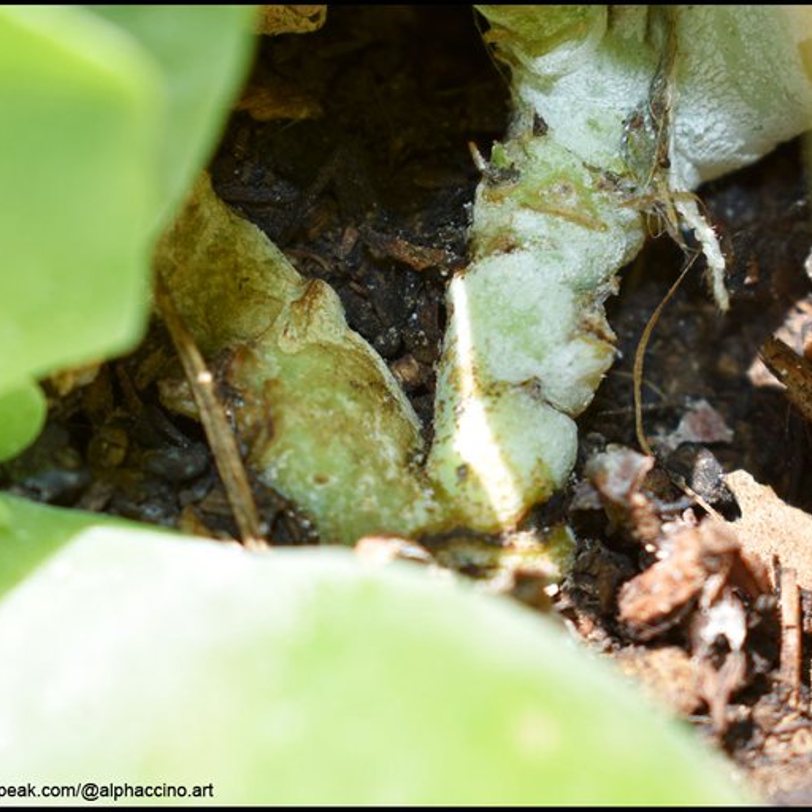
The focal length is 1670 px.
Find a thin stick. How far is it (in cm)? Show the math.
Position in the image: (213, 424)
Edges: (159, 281), (260, 547)
Size in pixels = √((260 - 159)² + (547 - 281)²) = 285 px
Actual size ≈ 2.2 cm
Depth = focal length · actual size / size in pixels = 1670 · 2.2 / 285 = 12.9 cm
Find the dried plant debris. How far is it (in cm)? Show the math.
Position in the image: (692, 582)
Edges: (620, 622), (757, 559)
Size in pixels = √((757 - 620)² + (622 - 559)²) = 151 px
Actual size ≈ 1.1 cm
Depth = focal length · actual size / size in pixels = 1670 · 1.1 / 151 = 12.2 cm
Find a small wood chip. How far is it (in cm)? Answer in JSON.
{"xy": [784, 536], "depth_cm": 13.8}
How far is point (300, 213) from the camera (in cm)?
14.7
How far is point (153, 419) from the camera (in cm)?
13.1
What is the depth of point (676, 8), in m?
0.14
